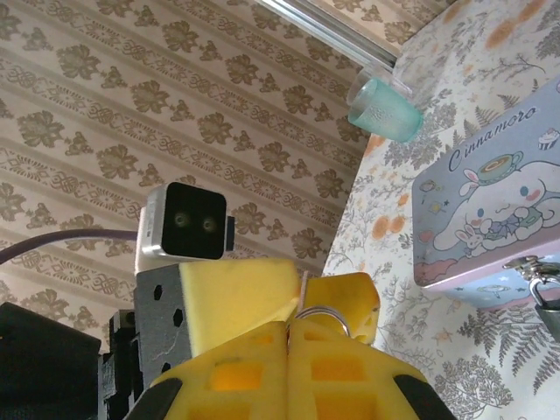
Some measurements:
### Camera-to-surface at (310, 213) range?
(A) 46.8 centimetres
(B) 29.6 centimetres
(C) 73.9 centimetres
(C)

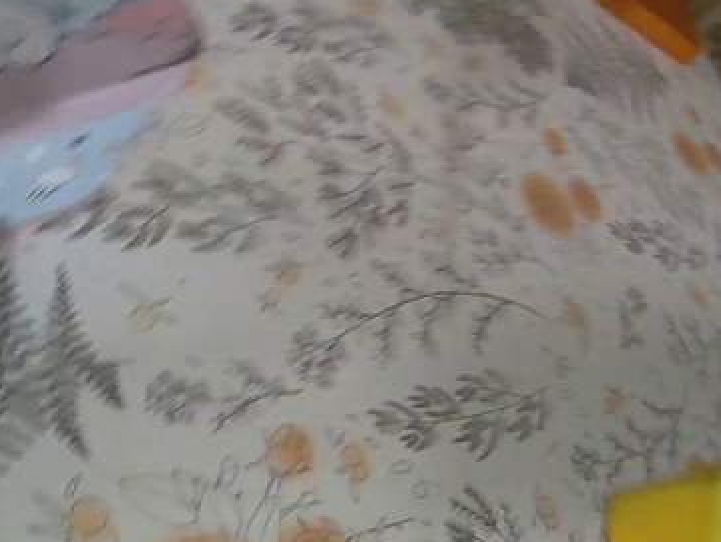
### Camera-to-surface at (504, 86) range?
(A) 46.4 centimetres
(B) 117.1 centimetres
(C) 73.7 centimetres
(A)

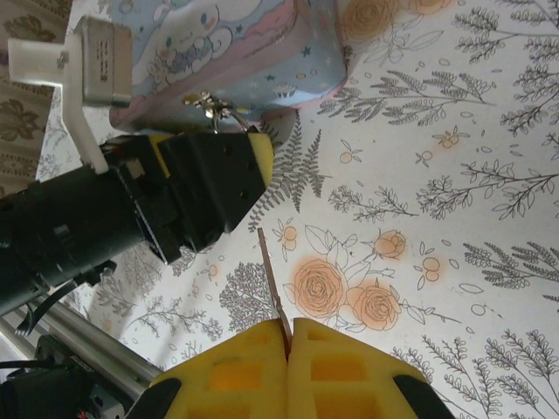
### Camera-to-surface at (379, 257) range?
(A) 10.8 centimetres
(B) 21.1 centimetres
(B)

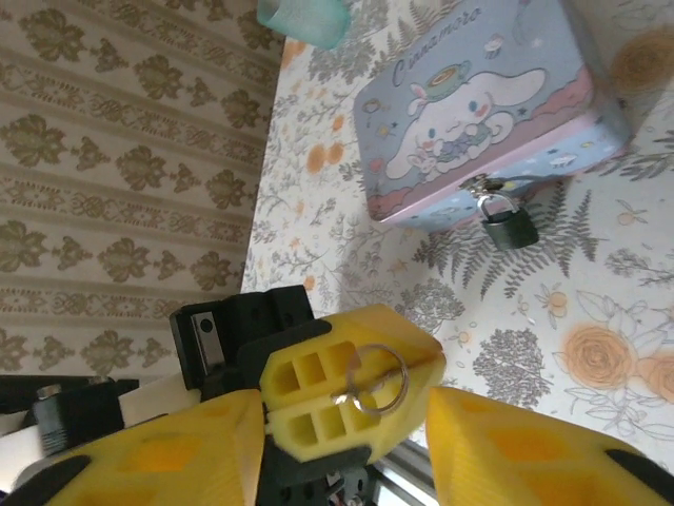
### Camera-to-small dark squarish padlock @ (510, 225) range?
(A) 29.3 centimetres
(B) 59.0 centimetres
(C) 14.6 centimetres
(A)

